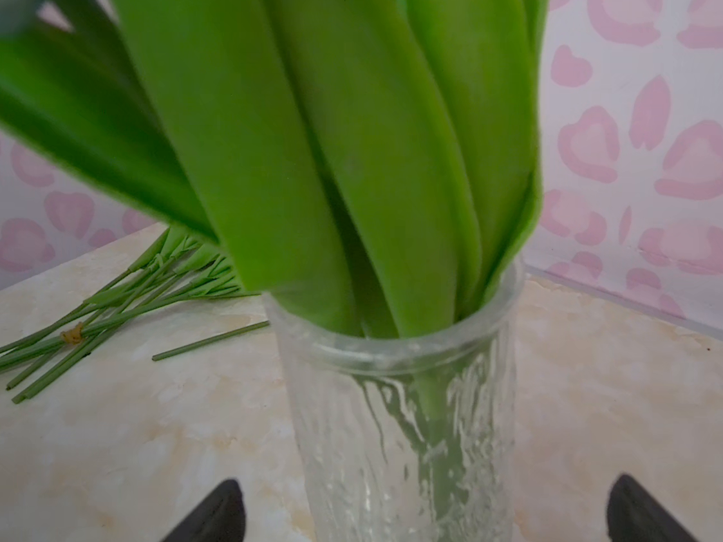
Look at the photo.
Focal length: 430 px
Input: With depth held fixed, what translation aligns the gripper with the vase at <402, 407> (millimetres)? Answer in JSON. Count right and up as positive.
Output: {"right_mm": -3, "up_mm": 16}
Input: Please estimate how far the vase at <402, 407> lies ahead of the gripper tips along its pointing axis. In millimetres, please. Answer in JSON.
Output: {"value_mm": 10}
